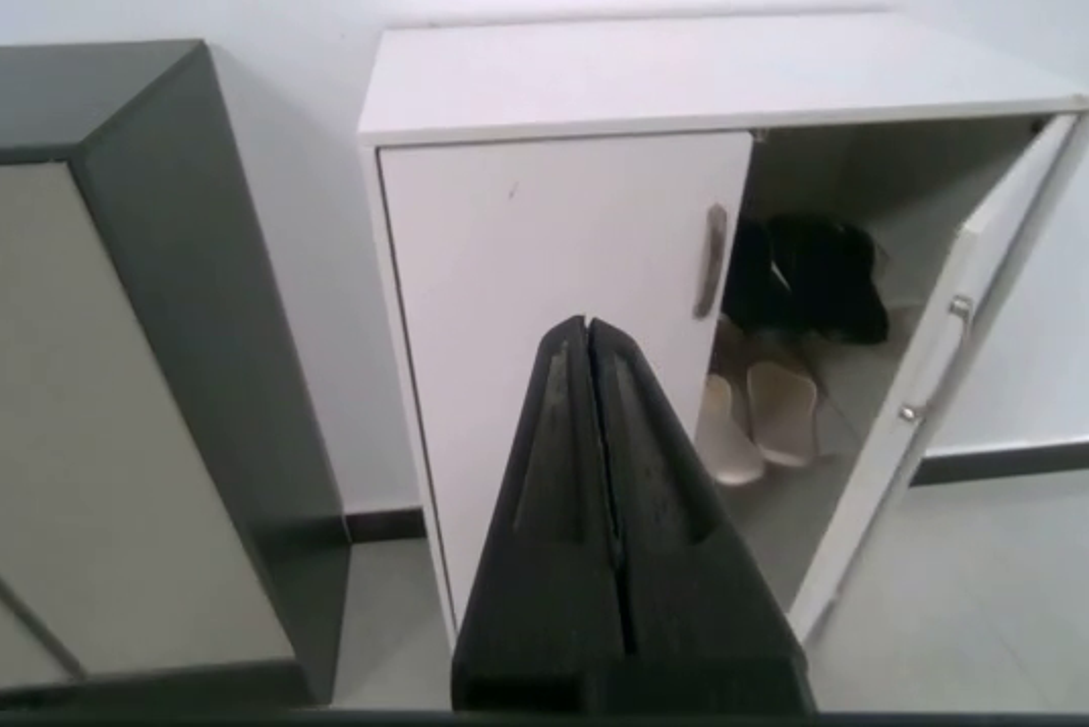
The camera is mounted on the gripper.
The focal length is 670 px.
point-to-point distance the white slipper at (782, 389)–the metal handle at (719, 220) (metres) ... 0.390
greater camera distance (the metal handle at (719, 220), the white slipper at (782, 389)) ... white slipper
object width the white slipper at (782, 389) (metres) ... 0.070
